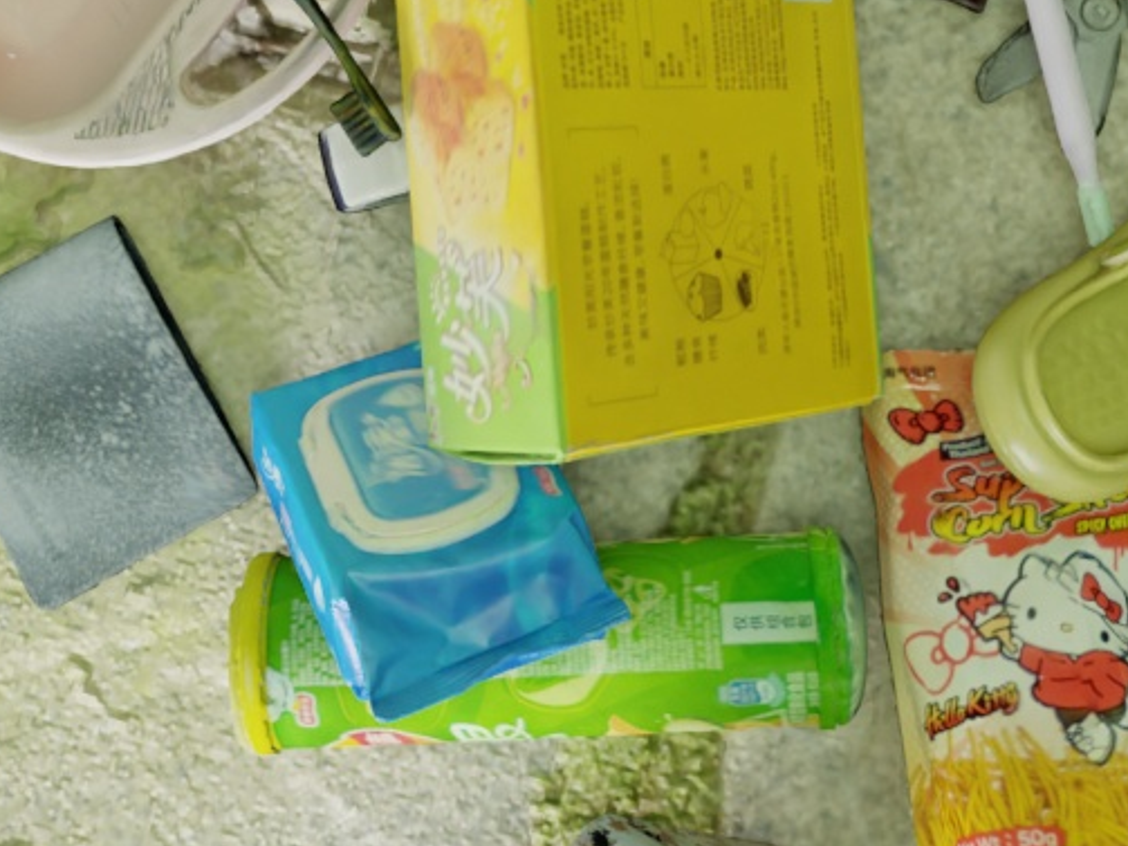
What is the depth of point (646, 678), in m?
0.699
